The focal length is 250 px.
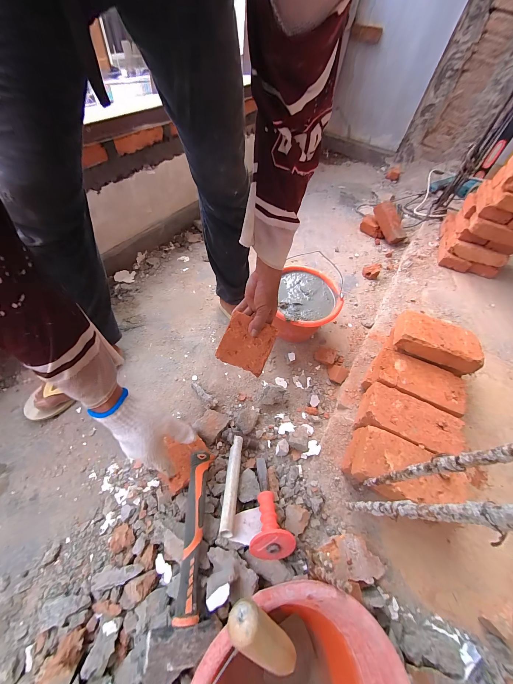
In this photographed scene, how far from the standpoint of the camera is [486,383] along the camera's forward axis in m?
0.730

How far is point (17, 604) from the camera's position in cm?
43.9

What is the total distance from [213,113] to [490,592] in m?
0.989

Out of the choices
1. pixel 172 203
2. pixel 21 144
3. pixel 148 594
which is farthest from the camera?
pixel 172 203

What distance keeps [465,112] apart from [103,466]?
8.267ft

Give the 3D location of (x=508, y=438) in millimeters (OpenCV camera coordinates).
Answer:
(630, 242, 625)

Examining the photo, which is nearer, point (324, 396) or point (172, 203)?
point (324, 396)

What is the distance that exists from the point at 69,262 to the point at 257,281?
0.363 meters

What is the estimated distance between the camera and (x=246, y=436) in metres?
0.607

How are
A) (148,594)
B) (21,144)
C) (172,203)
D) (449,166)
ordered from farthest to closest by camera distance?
(449,166) → (172,203) → (148,594) → (21,144)

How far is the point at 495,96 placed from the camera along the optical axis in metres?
1.403

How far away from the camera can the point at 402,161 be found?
5.895ft

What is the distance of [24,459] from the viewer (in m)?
0.569

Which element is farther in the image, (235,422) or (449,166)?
(449,166)

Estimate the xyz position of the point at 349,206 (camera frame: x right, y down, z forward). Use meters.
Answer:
(0.550, -0.799, 1.481)

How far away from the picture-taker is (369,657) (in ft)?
0.986

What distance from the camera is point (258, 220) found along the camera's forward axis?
419mm

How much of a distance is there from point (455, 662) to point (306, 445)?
383 millimetres

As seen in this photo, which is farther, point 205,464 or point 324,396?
point 324,396

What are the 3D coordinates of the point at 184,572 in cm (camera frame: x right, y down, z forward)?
(-11.5, 36.7, 39.8)

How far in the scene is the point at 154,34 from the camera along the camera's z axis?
36.3 cm

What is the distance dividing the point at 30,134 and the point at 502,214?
1272 millimetres

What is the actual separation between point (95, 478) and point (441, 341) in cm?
85.9
